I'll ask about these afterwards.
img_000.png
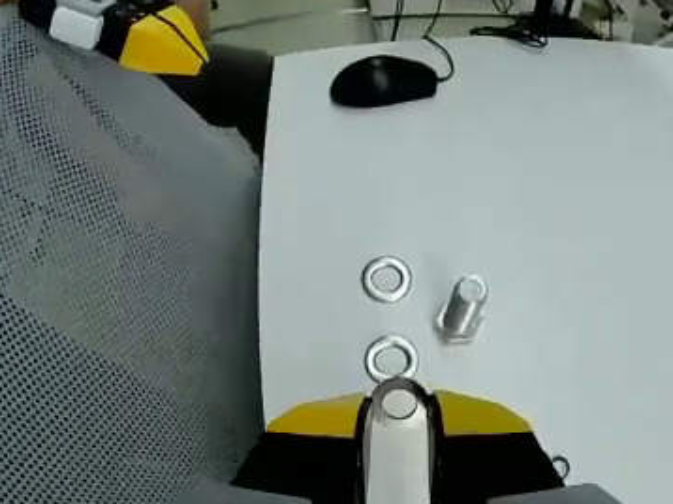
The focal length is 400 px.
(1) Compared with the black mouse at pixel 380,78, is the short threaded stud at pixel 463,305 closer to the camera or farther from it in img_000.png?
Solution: closer
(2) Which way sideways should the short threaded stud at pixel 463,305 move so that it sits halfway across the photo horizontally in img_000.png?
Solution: left
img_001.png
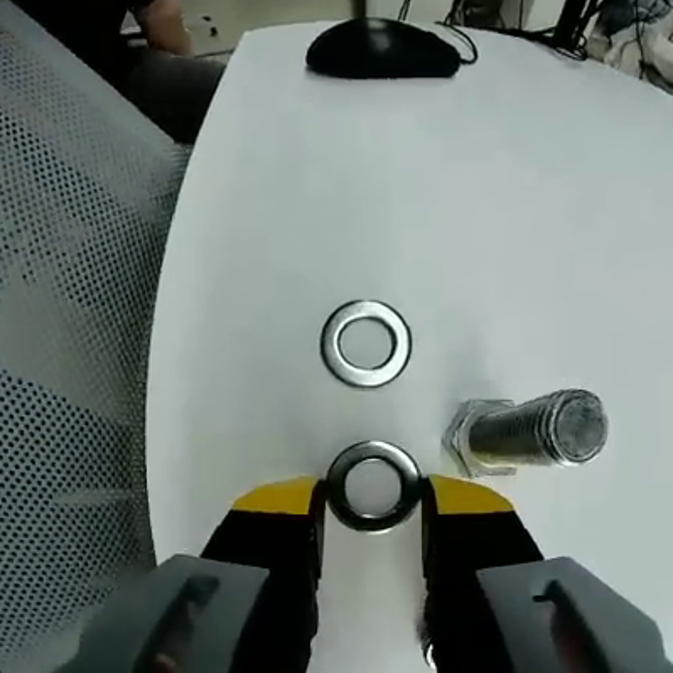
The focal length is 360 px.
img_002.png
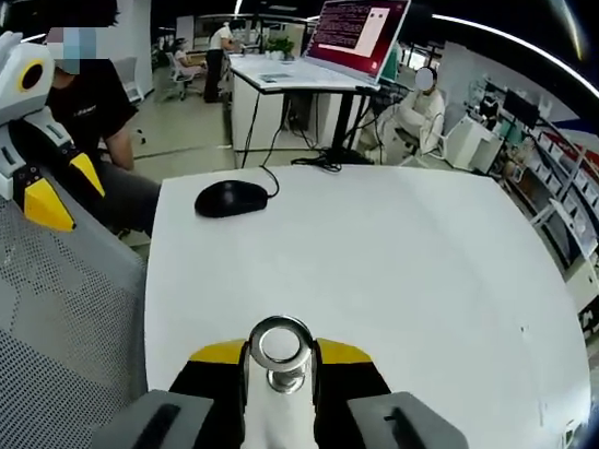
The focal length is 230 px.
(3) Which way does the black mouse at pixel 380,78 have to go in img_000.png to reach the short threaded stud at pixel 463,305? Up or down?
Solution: down
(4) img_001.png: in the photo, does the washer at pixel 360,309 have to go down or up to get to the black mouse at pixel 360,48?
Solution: up
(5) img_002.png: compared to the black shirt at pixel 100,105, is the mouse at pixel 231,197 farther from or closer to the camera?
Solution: closer
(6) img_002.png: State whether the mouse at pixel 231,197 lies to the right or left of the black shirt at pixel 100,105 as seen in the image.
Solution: right
